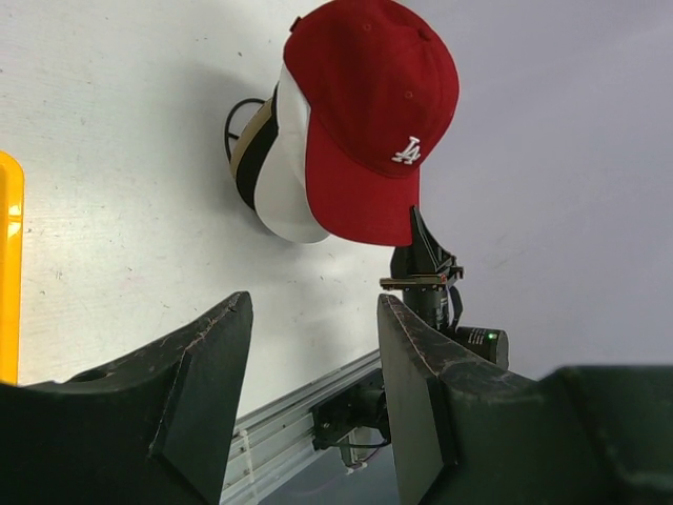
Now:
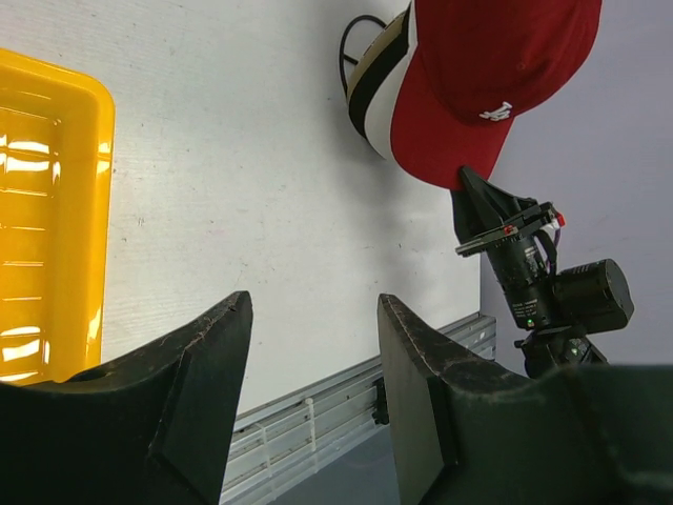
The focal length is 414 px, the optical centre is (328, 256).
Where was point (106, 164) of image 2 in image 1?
[18, 225]
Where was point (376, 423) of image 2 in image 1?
[316, 449]
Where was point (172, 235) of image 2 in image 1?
[91, 284]
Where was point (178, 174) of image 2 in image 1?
[94, 228]
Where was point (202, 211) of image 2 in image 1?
[120, 261]
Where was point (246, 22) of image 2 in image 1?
[153, 92]
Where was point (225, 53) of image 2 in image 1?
[135, 119]
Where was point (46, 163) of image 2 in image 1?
out of view
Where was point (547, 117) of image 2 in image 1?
[445, 153]
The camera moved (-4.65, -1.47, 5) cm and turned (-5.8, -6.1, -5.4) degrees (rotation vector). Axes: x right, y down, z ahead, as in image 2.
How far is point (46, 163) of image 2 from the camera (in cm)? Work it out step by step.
Same point in image 1: out of view, so can't triangulate
Depth by eye: about 29.1 cm
